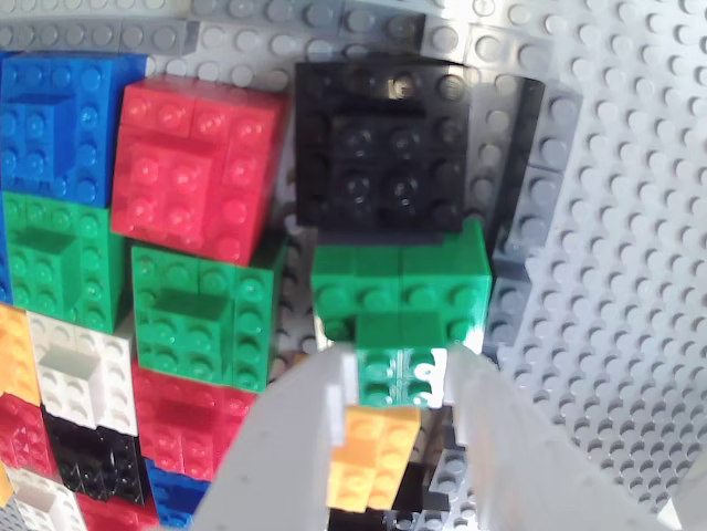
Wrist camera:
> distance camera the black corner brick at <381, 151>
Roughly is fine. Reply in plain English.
The black corner brick at <381, 151> lies at roughly 103 mm from the camera.
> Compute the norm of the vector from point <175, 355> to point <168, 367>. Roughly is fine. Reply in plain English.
The estimated distance from point <168, 367> to point <175, 355> is 3 mm.
